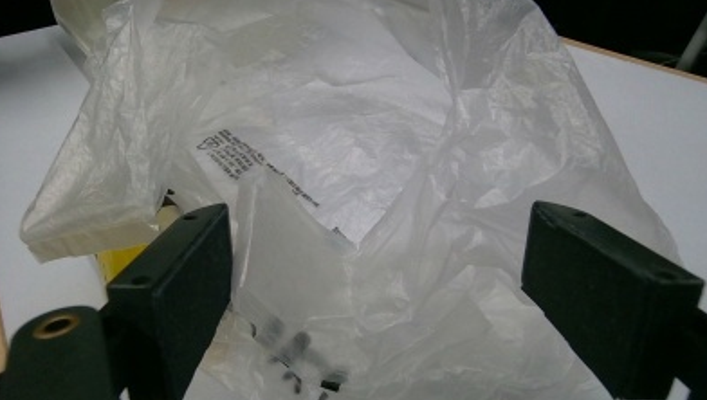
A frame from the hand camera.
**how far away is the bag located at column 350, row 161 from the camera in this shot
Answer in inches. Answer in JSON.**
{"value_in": 10.8}

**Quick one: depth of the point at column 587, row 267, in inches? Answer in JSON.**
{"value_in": 3.0}

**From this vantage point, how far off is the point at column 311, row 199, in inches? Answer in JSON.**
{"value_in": 9.9}

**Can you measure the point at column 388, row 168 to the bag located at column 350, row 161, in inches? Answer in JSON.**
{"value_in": 1.1}

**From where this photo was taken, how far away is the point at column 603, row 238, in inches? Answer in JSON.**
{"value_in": 3.0}

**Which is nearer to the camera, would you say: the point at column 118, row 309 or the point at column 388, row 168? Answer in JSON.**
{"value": "point at column 118, row 309"}

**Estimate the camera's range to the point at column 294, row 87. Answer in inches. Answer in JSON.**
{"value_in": 12.3}

